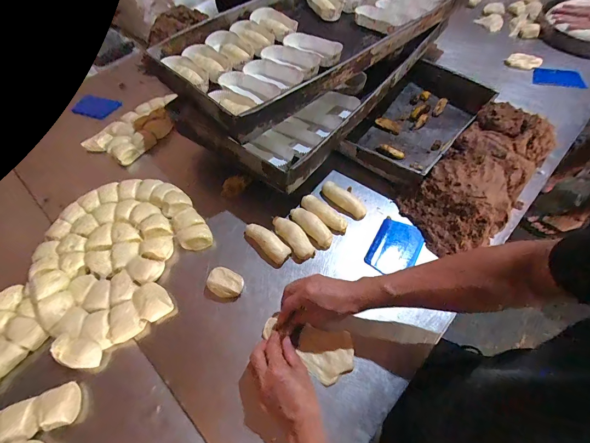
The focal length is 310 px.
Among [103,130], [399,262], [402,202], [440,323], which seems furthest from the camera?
[103,130]

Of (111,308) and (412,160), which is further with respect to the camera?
(412,160)

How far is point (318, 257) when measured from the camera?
58.2cm

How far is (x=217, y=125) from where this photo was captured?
617mm

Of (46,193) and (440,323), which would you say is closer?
(440,323)

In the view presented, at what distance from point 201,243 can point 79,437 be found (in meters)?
0.34

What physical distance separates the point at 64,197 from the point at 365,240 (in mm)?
703

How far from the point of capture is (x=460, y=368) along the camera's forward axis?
471 millimetres

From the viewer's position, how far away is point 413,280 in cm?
42.6

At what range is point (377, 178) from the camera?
2.192 feet

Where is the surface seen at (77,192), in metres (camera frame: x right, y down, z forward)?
(-0.520, -0.068, 0.733)

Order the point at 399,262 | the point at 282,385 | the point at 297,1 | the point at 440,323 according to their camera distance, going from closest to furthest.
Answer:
the point at 282,385 < the point at 440,323 < the point at 399,262 < the point at 297,1

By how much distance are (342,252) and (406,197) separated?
0.604 ft

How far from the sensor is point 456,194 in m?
0.59

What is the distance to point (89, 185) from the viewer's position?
74.7cm

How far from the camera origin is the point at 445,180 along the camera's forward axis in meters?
0.60

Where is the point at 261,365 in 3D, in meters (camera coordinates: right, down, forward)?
(-0.046, 0.200, 0.424)

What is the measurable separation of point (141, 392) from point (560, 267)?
590 mm

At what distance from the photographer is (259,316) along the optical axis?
21.04 inches

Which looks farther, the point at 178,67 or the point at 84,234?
the point at 178,67

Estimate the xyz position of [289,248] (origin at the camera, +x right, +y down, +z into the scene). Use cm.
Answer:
(-1.0, 5.1, 57.8)

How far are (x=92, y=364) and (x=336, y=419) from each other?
39.4 cm

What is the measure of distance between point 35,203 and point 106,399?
1.659 ft
